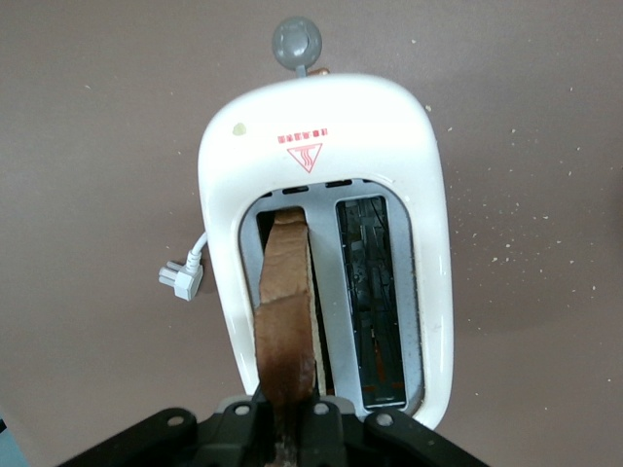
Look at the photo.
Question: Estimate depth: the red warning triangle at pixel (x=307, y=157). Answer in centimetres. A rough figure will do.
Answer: The camera is separated from the red warning triangle at pixel (x=307, y=157) by 18 cm.

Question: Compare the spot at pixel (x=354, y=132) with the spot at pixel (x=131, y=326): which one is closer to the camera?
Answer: Of the spot at pixel (x=354, y=132) and the spot at pixel (x=131, y=326), nearest the camera position is the spot at pixel (x=354, y=132).

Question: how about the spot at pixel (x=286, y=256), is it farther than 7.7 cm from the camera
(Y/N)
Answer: Y

